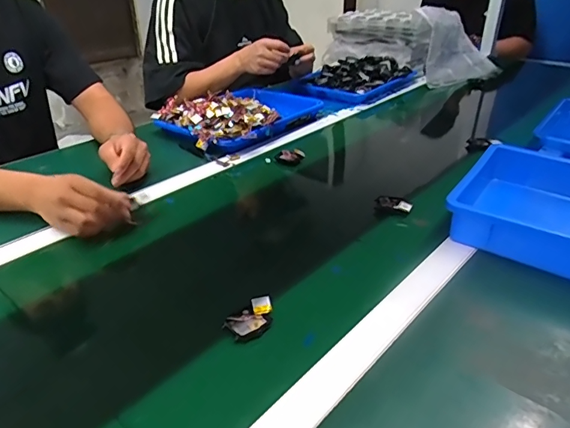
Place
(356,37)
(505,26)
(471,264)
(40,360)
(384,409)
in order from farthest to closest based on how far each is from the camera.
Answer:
1. (505,26)
2. (356,37)
3. (40,360)
4. (471,264)
5. (384,409)

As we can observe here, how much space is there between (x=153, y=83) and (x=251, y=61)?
0.26 meters

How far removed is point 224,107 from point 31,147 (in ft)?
1.43

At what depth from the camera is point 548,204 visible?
733mm

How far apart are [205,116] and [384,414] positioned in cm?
68.6

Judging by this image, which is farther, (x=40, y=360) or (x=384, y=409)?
(x=40, y=360)

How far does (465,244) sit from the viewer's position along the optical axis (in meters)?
0.61

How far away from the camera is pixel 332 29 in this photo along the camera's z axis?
56.76 inches

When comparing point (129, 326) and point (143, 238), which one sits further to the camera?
point (129, 326)

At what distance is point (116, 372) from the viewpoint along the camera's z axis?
1.15 meters

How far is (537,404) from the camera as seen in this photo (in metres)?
0.40

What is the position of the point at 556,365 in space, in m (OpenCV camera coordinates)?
(0.264, 0.148, 0.440)

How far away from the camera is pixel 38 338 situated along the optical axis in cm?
109.5

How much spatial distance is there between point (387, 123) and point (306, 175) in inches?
51.86

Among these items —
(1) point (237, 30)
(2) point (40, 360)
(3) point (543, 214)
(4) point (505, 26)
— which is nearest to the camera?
(3) point (543, 214)

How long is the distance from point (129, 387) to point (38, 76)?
0.77m

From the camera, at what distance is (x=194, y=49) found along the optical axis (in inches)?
45.91

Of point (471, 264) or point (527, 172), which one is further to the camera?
point (527, 172)

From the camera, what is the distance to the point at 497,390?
1.349ft

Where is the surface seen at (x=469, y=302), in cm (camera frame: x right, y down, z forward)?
(21.5, 10.2, 52.7)

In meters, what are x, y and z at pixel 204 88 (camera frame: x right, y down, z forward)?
(-0.202, -0.314, 1.130)

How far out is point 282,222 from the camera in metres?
1.43

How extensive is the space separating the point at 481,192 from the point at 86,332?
0.97 m
